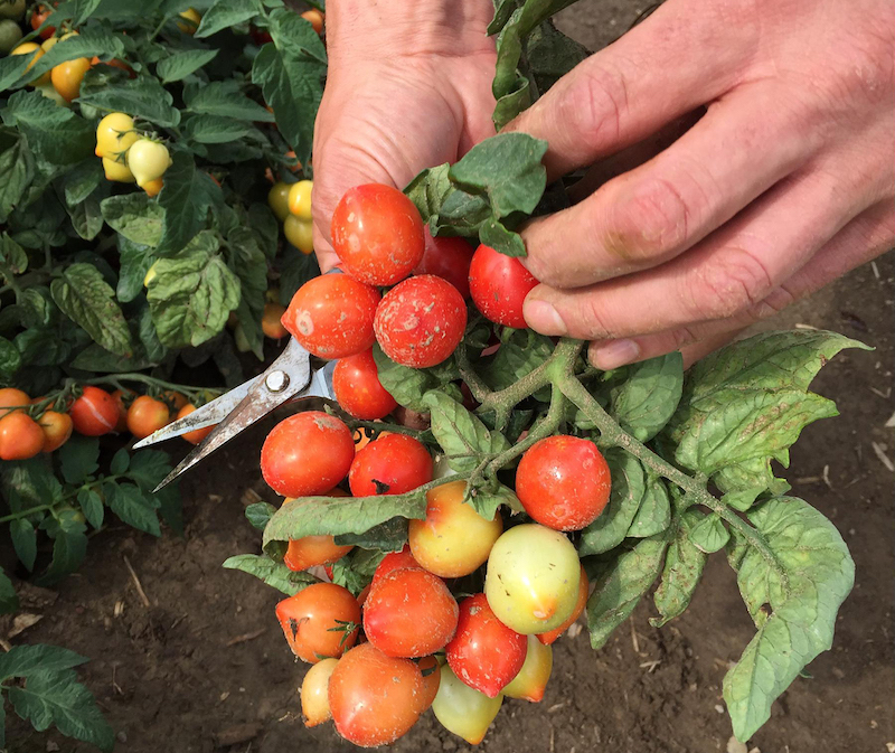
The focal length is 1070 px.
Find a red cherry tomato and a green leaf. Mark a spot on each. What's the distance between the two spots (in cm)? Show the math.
Red cherry tomato: at (375, 696), depth ≈ 32.2 cm
Green leaf: at (787, 605), depth ≈ 31.5 cm
Offset in the image plane ≈ 12.5 cm
Depth offset = 32.2 − 31.5 = 0.7 cm
Distance = √(offset in the image plane² + depth offset²) = √(12.5² + 0.7²) = 12.5 cm
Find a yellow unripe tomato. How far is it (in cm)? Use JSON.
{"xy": [452, 533], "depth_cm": 31.7}
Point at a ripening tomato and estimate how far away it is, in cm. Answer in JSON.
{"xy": [533, 579], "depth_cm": 30.6}
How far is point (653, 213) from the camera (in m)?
0.281
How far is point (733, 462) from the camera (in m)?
0.343
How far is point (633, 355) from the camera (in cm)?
33.4
